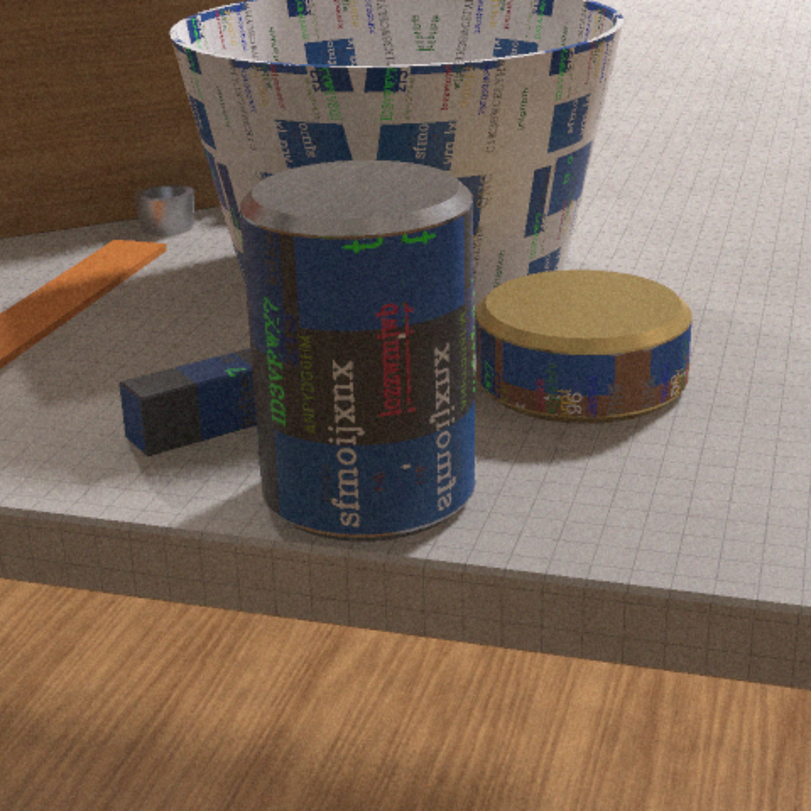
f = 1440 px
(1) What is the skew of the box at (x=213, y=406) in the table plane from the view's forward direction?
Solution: 58 deg.
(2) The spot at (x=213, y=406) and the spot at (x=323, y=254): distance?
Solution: 13 cm.
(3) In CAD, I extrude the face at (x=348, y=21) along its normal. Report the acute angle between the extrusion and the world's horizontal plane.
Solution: 11 deg.
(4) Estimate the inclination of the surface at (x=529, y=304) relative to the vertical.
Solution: 90 deg.
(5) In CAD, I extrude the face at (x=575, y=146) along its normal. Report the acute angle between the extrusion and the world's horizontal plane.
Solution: 12 deg.
